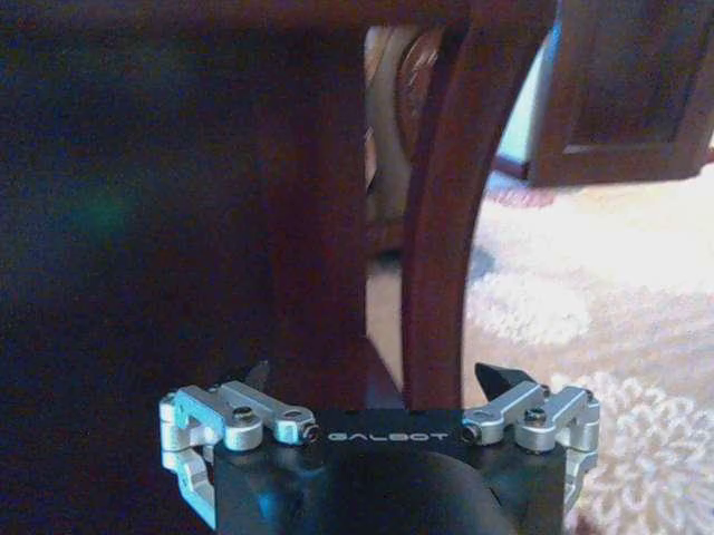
distance from the point at (675, 93) to the point at (629, 143)? Answer in centimeters. Number only.
25

What distance is the point at (629, 143) from the camera at? Answer in centimeters. Number only.
189

Work out how far the point at (675, 93) is from the camera's viewpoint. Answer in centimeters. Number only.
181

